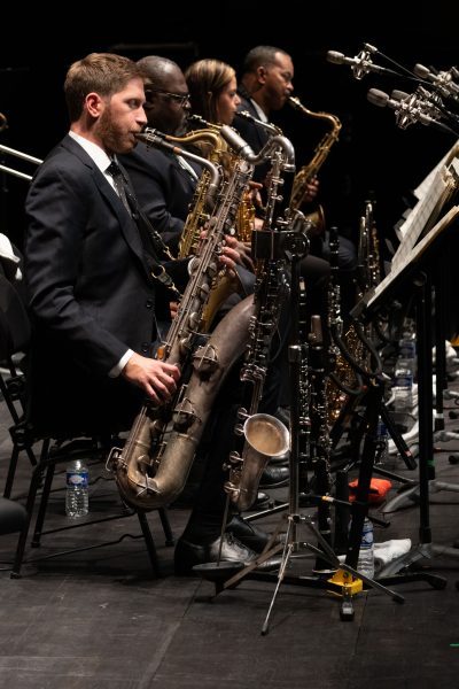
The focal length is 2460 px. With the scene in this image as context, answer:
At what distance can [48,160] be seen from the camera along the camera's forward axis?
7.44 metres

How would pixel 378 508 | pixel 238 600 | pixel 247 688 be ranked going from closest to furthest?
pixel 247 688 → pixel 238 600 → pixel 378 508

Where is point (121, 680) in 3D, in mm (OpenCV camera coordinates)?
(-262, 812, 5961)

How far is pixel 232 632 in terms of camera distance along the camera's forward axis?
21.5 feet

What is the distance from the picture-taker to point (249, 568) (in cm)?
695

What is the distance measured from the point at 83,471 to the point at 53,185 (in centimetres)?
177

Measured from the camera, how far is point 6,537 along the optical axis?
27.2ft

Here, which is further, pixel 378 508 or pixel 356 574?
pixel 378 508

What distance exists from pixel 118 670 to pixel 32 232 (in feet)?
5.51

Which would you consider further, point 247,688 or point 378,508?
point 378,508

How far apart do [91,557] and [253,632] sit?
4.60ft

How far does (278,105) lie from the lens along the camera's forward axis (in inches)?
518

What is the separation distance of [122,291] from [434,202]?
1295 millimetres

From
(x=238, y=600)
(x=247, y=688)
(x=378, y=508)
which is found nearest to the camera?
(x=247, y=688)

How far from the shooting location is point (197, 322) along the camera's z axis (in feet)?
24.9

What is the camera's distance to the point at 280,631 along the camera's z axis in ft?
21.5

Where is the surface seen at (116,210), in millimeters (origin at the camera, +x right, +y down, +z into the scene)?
(-344, -407, 7496)

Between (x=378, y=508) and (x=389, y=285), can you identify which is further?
(x=378, y=508)

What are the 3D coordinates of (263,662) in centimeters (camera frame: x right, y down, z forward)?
(8, 79, 615)

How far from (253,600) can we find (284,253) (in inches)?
40.3

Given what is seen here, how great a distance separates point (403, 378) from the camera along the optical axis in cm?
1207

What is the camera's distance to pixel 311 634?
6488 millimetres

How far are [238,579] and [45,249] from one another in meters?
1.12
